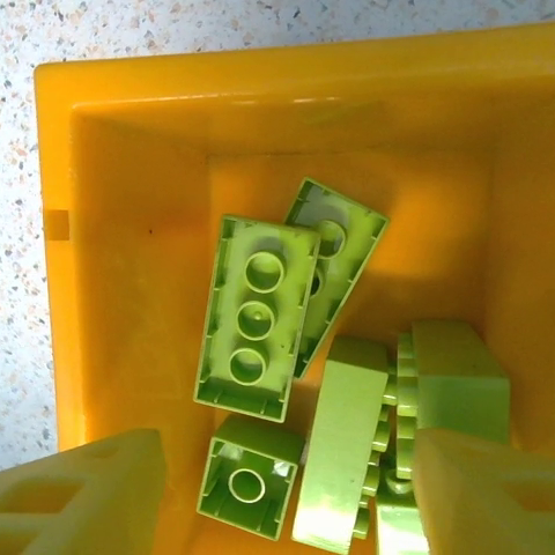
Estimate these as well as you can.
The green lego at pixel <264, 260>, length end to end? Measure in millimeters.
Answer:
60 mm.
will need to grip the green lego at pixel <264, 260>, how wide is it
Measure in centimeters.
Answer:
3.0 cm.
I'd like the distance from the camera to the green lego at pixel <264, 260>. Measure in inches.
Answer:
5.5 in.
